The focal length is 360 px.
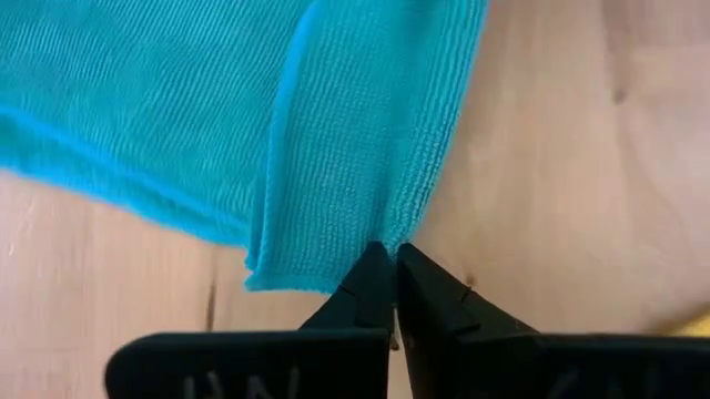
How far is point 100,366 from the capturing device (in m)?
0.12

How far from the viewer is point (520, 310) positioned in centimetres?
10.9

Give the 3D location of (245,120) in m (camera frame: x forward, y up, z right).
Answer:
(0.122, 0.028, -0.038)

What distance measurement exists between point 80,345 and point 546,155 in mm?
172

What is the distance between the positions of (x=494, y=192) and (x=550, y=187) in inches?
0.68

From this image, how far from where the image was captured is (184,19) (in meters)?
0.13

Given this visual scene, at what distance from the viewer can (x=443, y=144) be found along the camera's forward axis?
0.11m

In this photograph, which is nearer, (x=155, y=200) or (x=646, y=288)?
(x=646, y=288)

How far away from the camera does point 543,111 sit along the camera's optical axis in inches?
4.56

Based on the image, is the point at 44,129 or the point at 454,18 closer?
the point at 454,18

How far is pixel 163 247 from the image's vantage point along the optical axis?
5.00 inches

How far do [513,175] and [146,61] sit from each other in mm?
134

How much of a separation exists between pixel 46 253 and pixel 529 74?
0.18 m

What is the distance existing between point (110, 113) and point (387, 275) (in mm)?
118

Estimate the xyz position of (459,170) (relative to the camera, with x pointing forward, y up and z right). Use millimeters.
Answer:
(117, 11, 33)

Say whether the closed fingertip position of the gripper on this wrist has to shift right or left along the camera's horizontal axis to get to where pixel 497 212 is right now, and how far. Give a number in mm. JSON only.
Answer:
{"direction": "right", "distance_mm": 34}

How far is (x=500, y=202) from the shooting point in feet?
0.37

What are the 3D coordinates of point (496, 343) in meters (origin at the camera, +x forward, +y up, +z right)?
(0.044, -0.017, 0.017)

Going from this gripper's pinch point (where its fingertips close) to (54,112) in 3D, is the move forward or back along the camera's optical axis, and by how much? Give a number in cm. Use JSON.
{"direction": "forward", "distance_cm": 2.1}

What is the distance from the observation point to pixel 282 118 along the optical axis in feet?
0.38

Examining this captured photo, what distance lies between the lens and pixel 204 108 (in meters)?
0.12

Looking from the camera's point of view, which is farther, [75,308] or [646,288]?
[75,308]

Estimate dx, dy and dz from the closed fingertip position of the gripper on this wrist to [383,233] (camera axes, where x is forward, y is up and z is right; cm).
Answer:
(0.0, 1.0, -0.2)

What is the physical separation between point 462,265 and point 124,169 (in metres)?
0.12

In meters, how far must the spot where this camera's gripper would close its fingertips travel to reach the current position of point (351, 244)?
0.01
